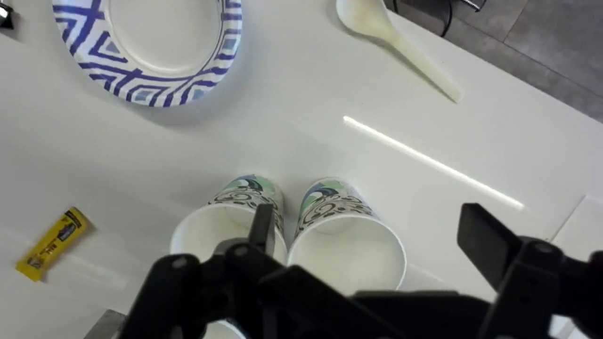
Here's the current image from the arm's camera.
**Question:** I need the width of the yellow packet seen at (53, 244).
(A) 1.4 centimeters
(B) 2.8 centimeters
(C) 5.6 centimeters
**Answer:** (B) 2.8 centimeters

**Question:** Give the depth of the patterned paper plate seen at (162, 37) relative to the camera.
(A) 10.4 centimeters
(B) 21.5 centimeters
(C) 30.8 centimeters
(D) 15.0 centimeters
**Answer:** (C) 30.8 centimeters

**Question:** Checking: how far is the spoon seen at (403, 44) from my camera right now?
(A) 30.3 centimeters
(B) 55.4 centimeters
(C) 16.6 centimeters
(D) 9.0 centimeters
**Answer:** (A) 30.3 centimeters

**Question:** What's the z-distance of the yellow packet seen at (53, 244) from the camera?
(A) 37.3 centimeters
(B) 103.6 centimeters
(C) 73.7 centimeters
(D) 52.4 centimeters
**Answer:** (A) 37.3 centimeters

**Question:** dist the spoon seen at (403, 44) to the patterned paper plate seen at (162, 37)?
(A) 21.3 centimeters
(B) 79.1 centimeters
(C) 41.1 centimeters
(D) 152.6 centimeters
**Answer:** (A) 21.3 centimeters

